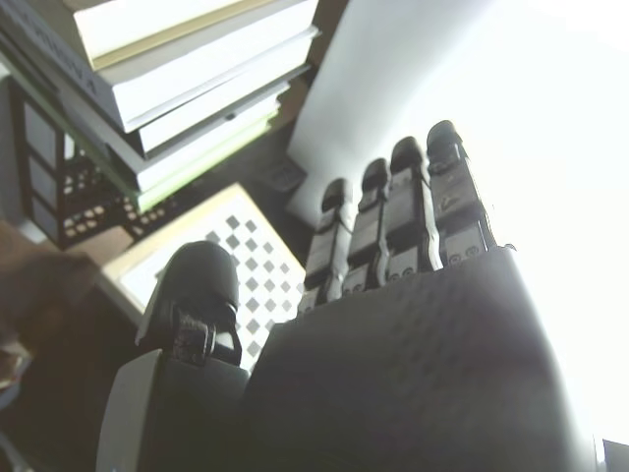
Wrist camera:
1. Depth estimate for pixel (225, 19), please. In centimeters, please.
approximately 19.0cm
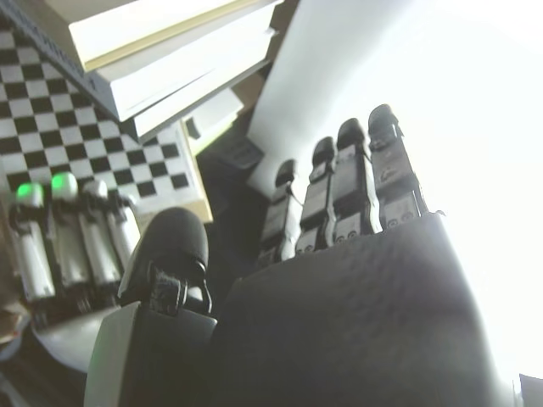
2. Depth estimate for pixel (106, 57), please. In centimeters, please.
approximately 16.3cm
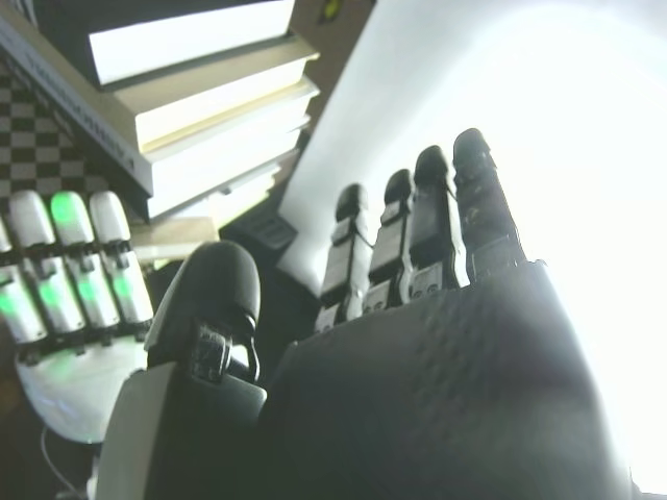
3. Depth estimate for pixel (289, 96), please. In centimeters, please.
approximately 29.6cm
